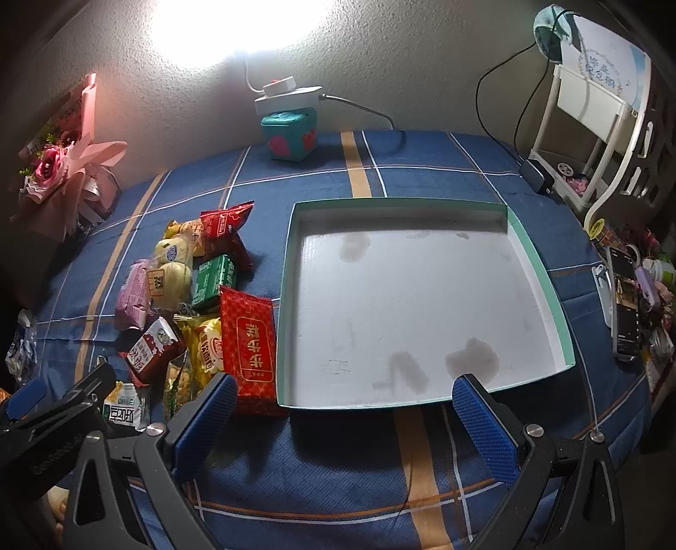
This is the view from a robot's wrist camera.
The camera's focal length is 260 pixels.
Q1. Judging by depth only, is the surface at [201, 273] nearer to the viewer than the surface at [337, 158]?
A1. yes

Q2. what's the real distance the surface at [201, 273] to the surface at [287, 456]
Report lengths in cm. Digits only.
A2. 21.0

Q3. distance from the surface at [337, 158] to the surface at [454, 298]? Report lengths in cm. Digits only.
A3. 31.4

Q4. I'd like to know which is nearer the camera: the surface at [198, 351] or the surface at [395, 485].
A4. surface at [395, 485]

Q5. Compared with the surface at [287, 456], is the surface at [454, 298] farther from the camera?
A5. yes

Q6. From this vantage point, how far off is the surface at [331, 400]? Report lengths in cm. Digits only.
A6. 21.5

